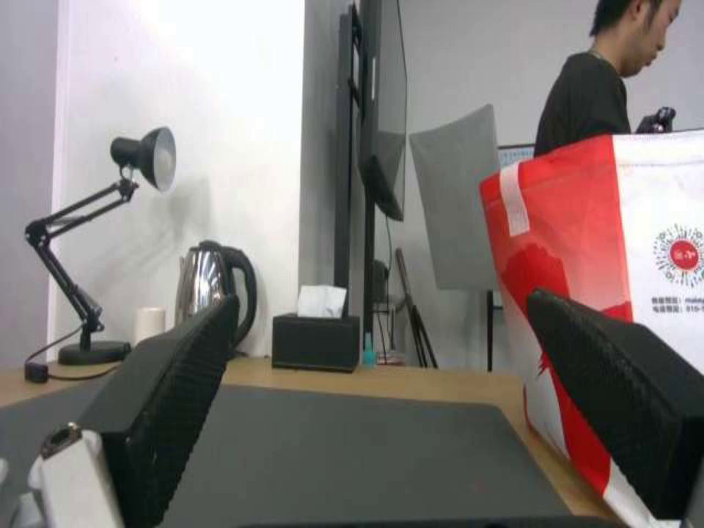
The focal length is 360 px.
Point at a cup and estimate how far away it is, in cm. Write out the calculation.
Location: (150, 321)
Edges: (134, 326), (164, 326)
Span in pixels = 164 - 134 = 30 px
Actual span ≈ 6.9 cm
Depth = focal length * actual span / span in pixels = 360 * 6.9 / 30 = 82.8 cm
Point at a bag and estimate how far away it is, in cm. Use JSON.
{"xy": [595, 222], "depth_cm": 34.6}
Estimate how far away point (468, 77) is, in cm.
320.5
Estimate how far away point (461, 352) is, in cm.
315.6
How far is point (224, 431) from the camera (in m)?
0.49
